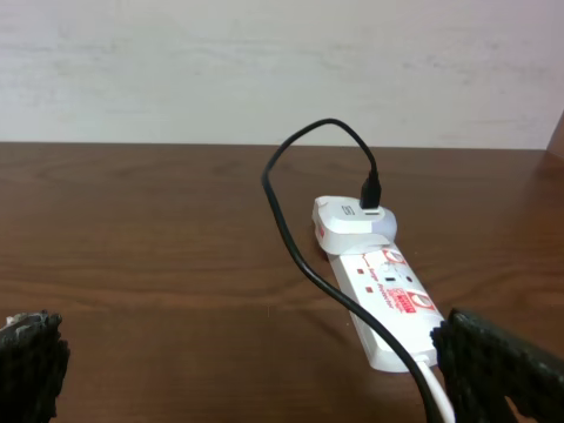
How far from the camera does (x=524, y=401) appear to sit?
0.244 ft

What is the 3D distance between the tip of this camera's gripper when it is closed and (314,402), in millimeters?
181

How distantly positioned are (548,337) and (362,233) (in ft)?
0.530

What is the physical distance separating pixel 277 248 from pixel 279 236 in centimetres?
2.1

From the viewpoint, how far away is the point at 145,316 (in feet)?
0.964

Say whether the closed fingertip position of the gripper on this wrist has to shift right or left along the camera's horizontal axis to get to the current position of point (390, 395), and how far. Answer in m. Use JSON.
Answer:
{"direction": "right", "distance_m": 0.081}

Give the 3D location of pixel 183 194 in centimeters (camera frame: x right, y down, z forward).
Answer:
(-12.1, -2.1, 45.8)

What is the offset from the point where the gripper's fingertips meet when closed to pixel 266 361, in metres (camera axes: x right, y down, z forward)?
(-0.002, 0.072, 0.177)

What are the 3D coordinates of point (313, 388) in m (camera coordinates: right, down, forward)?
(0.020, 0.118, 0.258)

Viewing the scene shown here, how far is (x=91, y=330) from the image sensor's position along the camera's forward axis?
0.277m

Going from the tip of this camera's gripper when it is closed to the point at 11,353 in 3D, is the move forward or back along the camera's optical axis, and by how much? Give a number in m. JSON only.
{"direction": "back", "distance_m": 0.023}

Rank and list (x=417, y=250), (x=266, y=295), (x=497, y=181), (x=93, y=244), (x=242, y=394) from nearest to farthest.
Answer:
1. (x=242, y=394)
2. (x=266, y=295)
3. (x=93, y=244)
4. (x=417, y=250)
5. (x=497, y=181)

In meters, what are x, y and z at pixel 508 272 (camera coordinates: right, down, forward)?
(0.215, 0.058, 0.387)

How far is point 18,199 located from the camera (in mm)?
421

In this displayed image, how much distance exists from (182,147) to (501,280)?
440 mm

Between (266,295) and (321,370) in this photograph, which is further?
(266,295)

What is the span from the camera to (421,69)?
595 mm

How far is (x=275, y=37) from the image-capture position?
1.757 ft

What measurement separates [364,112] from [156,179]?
0.342 meters

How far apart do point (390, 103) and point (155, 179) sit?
38.2cm

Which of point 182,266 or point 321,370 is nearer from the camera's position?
point 321,370

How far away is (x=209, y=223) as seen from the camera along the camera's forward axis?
1.340 ft

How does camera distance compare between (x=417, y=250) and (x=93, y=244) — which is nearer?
(x=93, y=244)

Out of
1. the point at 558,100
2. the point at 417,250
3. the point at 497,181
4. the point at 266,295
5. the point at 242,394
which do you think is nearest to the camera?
the point at 242,394

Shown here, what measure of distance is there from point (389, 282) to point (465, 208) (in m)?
0.214

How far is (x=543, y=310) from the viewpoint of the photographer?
0.348m

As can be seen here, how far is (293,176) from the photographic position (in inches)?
20.19
